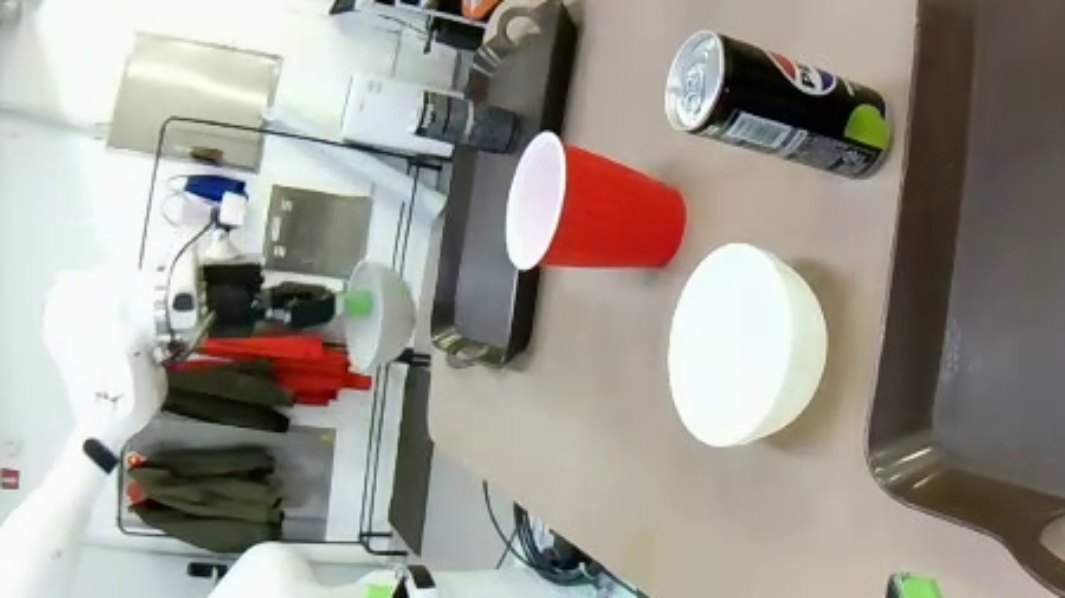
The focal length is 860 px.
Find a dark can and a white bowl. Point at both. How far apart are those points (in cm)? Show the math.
Dark can: at (744, 95), depth: about 38.9 cm
White bowl: at (749, 343), depth: about 46.1 cm
Gap in the image plane: about 11.6 cm
Depth gap = 46.1 - 38.9 = 7.2 cm
Distance = sqrt(gap in the image plane^2 + depth gap^2) = sqrt(11.6^2 + 7.2^2) = 13.7 cm
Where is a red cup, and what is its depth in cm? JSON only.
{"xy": [581, 209], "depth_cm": 55.3}
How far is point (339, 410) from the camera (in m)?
3.963
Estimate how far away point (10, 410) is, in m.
3.170
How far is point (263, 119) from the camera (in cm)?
360.1
